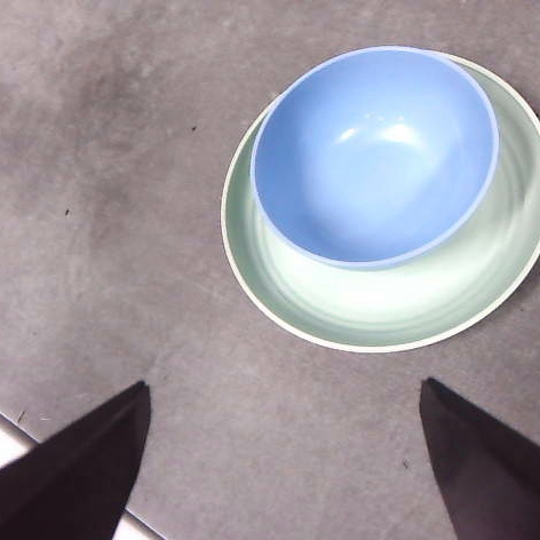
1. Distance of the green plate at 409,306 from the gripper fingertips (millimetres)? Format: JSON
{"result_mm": 201}
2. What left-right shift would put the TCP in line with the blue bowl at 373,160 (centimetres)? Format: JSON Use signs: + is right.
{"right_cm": 6.0}
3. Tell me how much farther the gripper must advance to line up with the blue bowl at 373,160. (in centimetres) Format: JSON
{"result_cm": 25.2}
